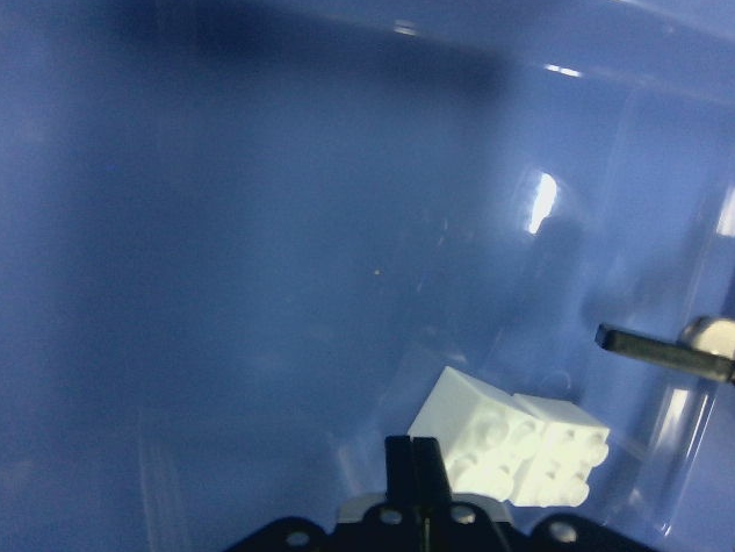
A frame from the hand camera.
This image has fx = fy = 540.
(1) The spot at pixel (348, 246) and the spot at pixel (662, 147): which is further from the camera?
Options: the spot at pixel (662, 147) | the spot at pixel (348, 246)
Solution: the spot at pixel (662, 147)
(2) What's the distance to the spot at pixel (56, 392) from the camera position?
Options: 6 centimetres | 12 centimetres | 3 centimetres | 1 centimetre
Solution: 12 centimetres
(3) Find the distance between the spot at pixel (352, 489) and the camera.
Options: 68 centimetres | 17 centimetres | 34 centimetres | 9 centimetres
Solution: 17 centimetres
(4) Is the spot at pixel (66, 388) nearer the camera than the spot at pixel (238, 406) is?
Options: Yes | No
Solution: Yes
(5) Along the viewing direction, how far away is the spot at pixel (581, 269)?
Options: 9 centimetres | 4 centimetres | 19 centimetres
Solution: 19 centimetres
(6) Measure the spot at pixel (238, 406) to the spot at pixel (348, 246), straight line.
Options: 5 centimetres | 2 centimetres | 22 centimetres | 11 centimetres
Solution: 5 centimetres
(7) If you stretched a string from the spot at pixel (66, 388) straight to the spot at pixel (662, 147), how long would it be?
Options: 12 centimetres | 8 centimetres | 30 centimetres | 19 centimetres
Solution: 19 centimetres
